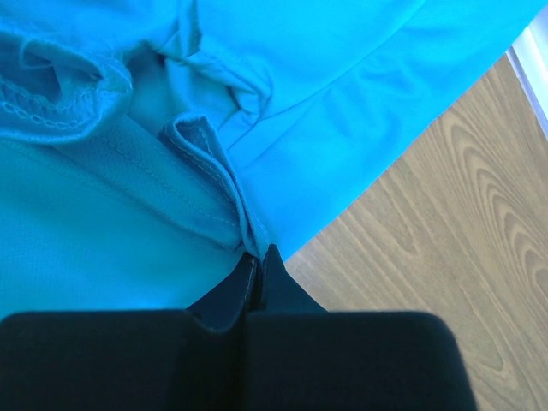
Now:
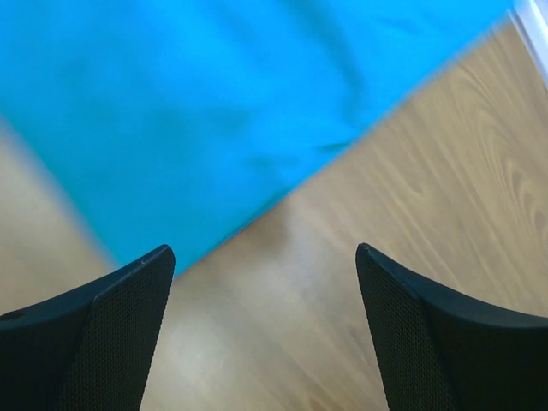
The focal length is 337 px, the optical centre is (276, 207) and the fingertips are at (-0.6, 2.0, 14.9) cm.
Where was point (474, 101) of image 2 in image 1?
[467, 146]
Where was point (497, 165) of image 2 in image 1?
[490, 211]
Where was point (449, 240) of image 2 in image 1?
[442, 293]
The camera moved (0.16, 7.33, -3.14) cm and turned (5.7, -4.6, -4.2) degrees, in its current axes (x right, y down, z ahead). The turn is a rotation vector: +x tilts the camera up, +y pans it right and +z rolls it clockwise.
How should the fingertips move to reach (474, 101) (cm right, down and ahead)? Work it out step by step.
Match in image 1: (467, 146)
Lens distortion: small
With the camera's turn undone = (467, 146) rotated by (-5.7, 4.6, 4.2) degrees = (505, 194)
Parallax in y = 194 - 101 = 93 px
Pixels from centre = 194 - 207 = -13 px
Depth = (focal length * move down - pixels from centre * move ahead) / parallax = (337 * 7.33 - (-13) * (-3.14)) / 93 = (2470.21 - 40.82) / 93 = 2429.39 / 93 = 26.1 cm
Right of the camera ≈ 15.6 cm
Down from the camera ≈ -8.3 cm
From the fingertips = (right, down, depth) - fingertips = (15.6, -8.3, 26.1) - (-0.6, 2.0, 14.9) = (16.2, -10.3, 11.2) cm
If I closed now, would that point be between the fingertips? no
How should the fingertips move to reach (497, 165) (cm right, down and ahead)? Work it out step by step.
Match in image 1: (490, 211)
Lens distortion: small
With the camera's turn undone = (490, 211) rotated by (-5.7, 4.6, 4.2) degrees = (530, 264)
Parallax in y = 264 - 165 = 99 px
Pixels from centre = 264 - 207 = 57 px
Depth = (focal length * move down - pixels from centre * move ahead) / parallax = (337 * 7.33 - 57 * (-3.14)) / 99 = (2470.21 - (-178.98)) / 99 = 2649.19 / 99 = 26.8 cm
Right of the camera ≈ 17.9 cm
Down from the camera ≈ -3.4 cm
From the fingertips = (right, down, depth) - fingertips = (17.9, -3.4, 26.8) - (-0.6, 2.0, 14.9) = (18.5, -5.4, 11.9) cm
If I closed now, would that point be between the fingertips? no
